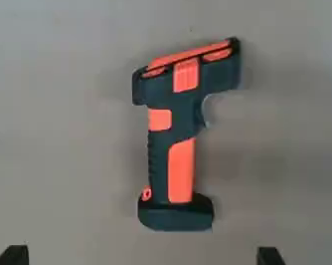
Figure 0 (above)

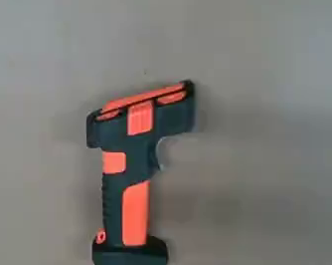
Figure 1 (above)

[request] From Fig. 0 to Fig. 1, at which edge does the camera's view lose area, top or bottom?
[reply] bottom
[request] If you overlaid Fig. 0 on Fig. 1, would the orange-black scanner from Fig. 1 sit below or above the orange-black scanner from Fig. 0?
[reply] below
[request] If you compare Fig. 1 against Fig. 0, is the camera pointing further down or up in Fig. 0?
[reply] down
